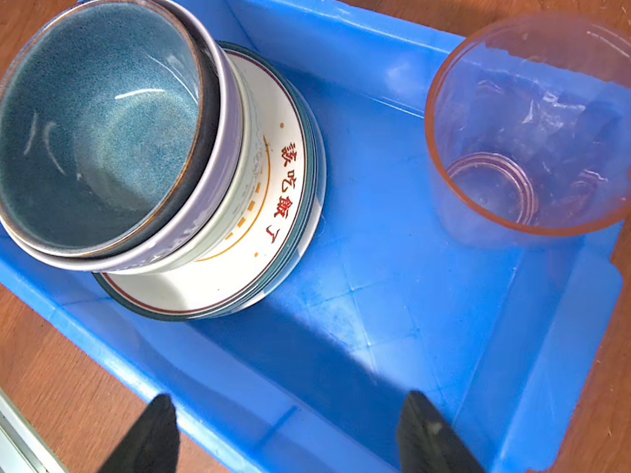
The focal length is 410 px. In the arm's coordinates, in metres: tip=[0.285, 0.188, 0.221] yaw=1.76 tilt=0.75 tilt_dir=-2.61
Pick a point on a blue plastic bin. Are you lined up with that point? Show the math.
Blue plastic bin: at (359, 331)
Going straight down, the gripper lands at: (372, 326)
Gap right in the picture ≈ -0.009 m
Gap up in the picture ≈ -0.003 m
Picture right, in the arm's axes = (cos(yaw), sin(yaw)) = (cos(1.76), sin(1.76)) = (-0.188, 0.982)
Picture up, in the arm's axes = (-sin(yaw), cos(yaw)) = (-0.982, -0.188)
Move = gap right · picture right + gap up · picture up = -0.009 · (-0.188, 0.982) + (-0.003) · (-0.982, -0.188) = (0.005, -0.008) m
Target = tip + move = (0.285, 0.188) + (0.005, -0.008) = (0.290, 0.180) m
Distance to move = √(0.005² + (-0.008)²) = 0.009 m
Lined up (within 0.02 m)? 0.009 < 0.02, so yes
